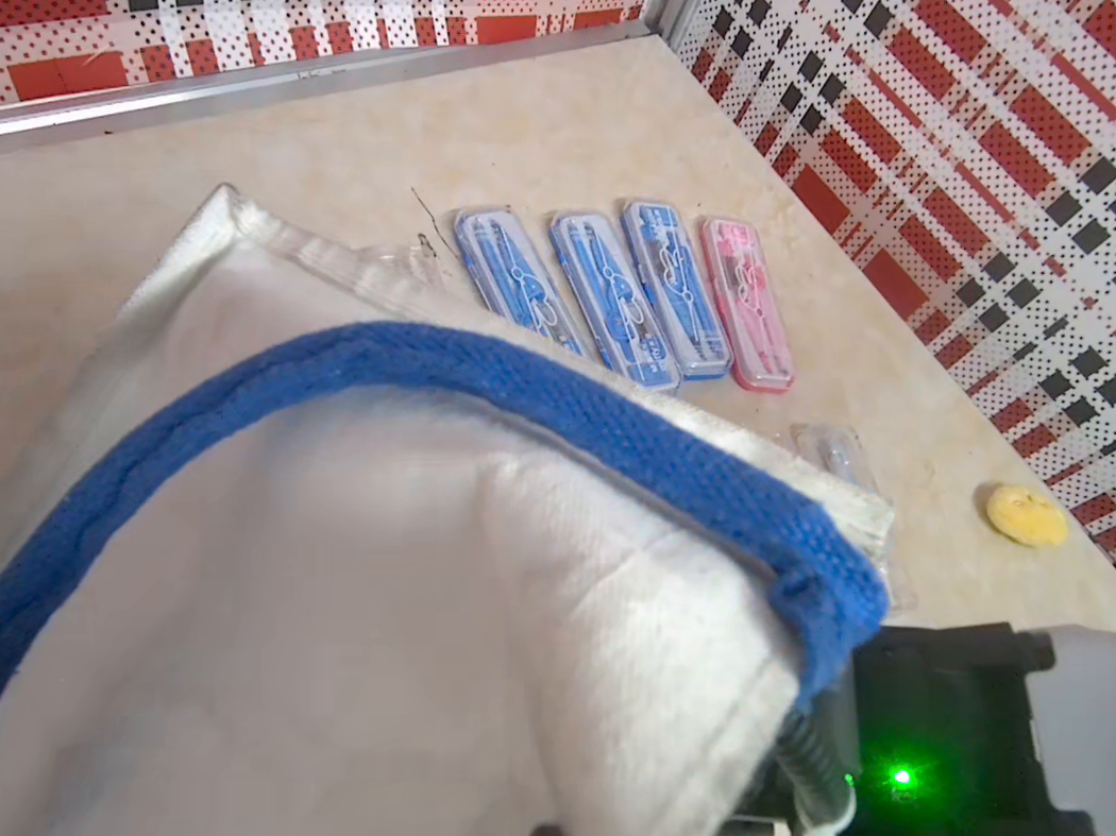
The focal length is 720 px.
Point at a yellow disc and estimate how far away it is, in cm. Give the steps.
Position in the image: (1029, 517)
Edge pixels: (988, 497), (1066, 536)
Apparent span = sqrt((1066 - 988)^2 + (536 - 497)^2) = 87 px
True span ≈ 7.0 cm
Depth = focal length * true span / apparent span = 720 * 7.0 / 87 = 57.9 cm
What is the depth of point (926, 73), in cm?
64.3
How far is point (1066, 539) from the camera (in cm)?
61.0
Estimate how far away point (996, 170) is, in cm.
63.5
